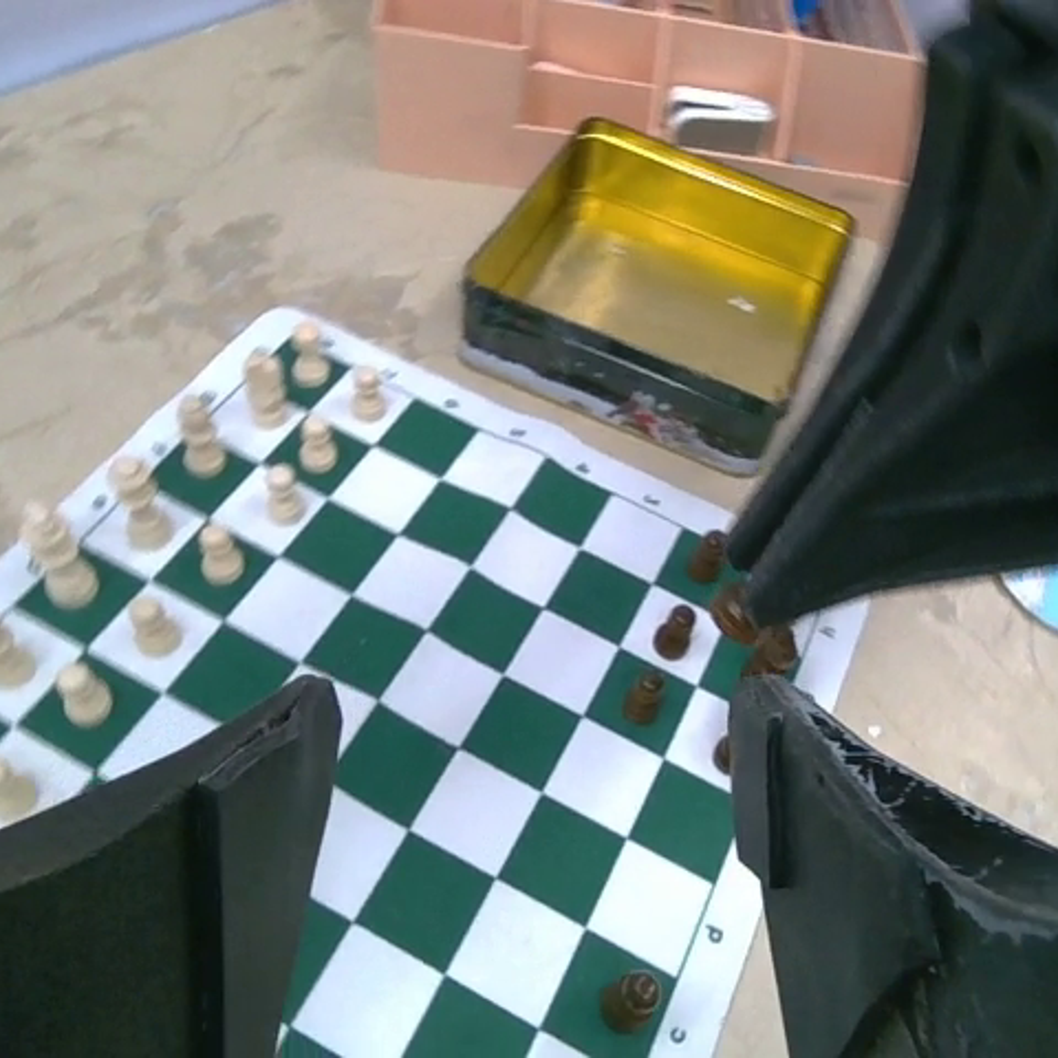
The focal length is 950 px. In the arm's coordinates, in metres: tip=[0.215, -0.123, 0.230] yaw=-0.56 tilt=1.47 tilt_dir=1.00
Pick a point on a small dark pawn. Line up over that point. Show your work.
Small dark pawn: at (631, 997)
Going straight down, the gripper lands at: (460, 988)
Gap right in the picture ≈ 0.057 m
Gap up in the picture ≈ -0.004 m
Picture right, in the arm's axes = (cos(yaw), sin(yaw)) = (cos(-0.56), sin(-0.56)) = (0.847, -0.531)
Picture up, in the arm's axes = (-sin(yaw), cos(yaw)) = (0.531, 0.847)
Move = gap right × picture right + gap up × picture up = 0.057 × (0.847, -0.531) + (-0.004) × (0.531, 0.847) = (0.046, -0.034) m
Target = tip + move = (0.215, -0.123) + (0.046, -0.034) = (0.261, -0.157) m
Distance to move = √(0.046² + (-0.034)²) = 0.057 m
Lined up before moving (within 0.02 m)? 0.057 ≥ 0.02, so no
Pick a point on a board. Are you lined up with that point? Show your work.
Board: at (468, 585)
Going straight down, the gripper lands at: (460, 988)
Gap right in the picture ≈ -0.012 m
Gap up in the picture ≈ 0.162 m
Picture right, in the arm's axes = (cos(yaw), sin(yaw)) = (cos(-0.56), sin(-0.56)) = (0.847, -0.531)
Picture up, in the arm's axes = (-sin(yaw), cos(yaw)) = (0.531, 0.847)
Move = gap right × picture right + gap up × picture up = -0.012 × (0.847, -0.531) + 0.162 × (0.531, 0.847) = (0.076, 0.144) m
Target = tip + move = (0.215, -0.123) + (0.076, 0.144) = (0.291, 0.021) m
Distance to move = √(0.076² + 0.144²) = 0.163 m
Lined up (within 0.02 m)? 0.163 ≥ 0.02, so no
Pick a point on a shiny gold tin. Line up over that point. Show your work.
Shiny gold tin: at (649, 276)
Going straight down, the gripper lands at: (460, 988)
Gap right in the picture ≈ 0.075 m
Gap up in the picture ≈ 0.382 m
Picture right, in the arm's axes = (cos(yaw), sin(yaw)) = (cos(-0.56), sin(-0.56)) = (0.847, -0.531)
Picture up, in the arm's axes = (-sin(yaw), cos(yaw)) = (0.531, 0.847)
Move = gap right × picture right + gap up × picture up = 0.075 × (0.847, -0.531) + 0.382 × (0.531, 0.847) = (0.266, 0.284) m
Target = tip + move = (0.215, -0.123) + (0.266, 0.284) = (0.481, 0.161) m
Distance to move = √(0.266² + 0.284²) = 0.389 m
Lined up before moving (within 0.02 m)? 0.389 ≥ 0.02, so no
